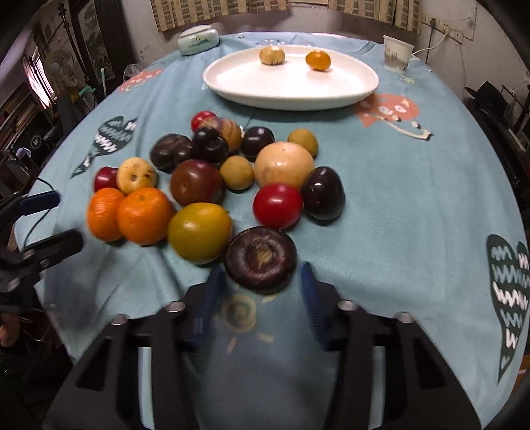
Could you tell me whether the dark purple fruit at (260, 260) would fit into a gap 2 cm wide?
No
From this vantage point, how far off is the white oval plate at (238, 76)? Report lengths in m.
0.273 m
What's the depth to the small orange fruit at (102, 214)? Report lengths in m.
0.125 m
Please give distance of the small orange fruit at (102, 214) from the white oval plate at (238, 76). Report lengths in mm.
283 mm
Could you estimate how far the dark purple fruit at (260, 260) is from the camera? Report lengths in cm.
11.3 cm
